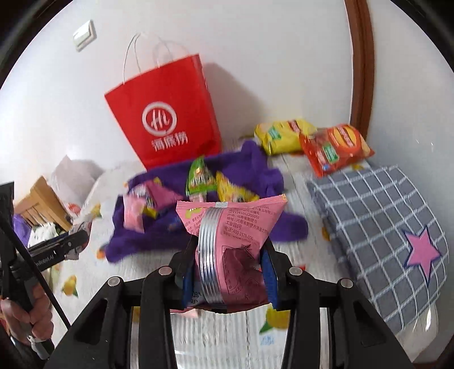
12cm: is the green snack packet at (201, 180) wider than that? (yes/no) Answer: No.
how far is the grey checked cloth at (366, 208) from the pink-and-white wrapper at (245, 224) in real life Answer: Around 27.8cm.
